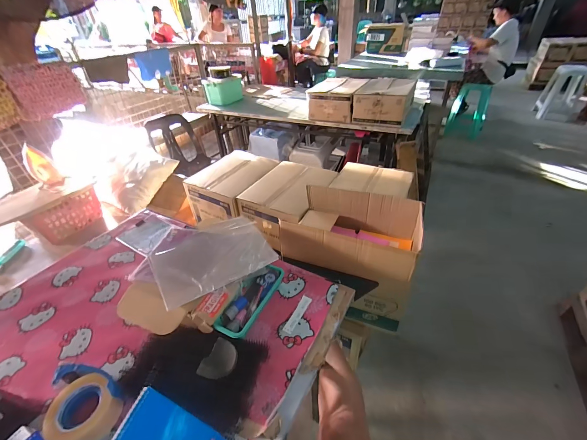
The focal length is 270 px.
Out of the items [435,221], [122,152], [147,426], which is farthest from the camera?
[435,221]

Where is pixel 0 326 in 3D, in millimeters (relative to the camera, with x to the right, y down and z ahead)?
(-777, 281, 726)

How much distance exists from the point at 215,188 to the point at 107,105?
1126 mm

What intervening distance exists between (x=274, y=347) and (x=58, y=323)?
0.585 m

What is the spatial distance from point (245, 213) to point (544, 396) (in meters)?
1.458

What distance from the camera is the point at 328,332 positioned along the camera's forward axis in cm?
66.5

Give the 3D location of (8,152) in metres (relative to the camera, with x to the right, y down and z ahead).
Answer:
(-1.461, -0.349, 1.407)

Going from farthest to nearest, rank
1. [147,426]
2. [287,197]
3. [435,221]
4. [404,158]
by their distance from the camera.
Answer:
[435,221]
[404,158]
[287,197]
[147,426]

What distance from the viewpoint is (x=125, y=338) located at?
67.4cm

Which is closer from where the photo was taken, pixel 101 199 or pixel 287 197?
pixel 287 197

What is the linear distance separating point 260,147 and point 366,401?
1865 millimetres

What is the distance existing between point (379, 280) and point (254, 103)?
1931 mm

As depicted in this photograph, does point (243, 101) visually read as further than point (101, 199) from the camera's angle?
Yes

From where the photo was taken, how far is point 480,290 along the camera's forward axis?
1.543 metres

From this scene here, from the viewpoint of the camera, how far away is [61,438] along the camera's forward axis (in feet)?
1.597

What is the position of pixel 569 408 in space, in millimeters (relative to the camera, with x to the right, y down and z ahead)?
(1091, 746, 1082)

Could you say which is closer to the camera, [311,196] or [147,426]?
[147,426]

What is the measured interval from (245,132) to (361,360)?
88.63 inches

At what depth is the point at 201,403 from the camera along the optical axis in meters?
0.536

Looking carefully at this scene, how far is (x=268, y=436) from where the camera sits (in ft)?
1.653

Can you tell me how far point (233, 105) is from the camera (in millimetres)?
2275

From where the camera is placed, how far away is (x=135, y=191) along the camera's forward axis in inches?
65.22

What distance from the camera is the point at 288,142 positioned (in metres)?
2.226
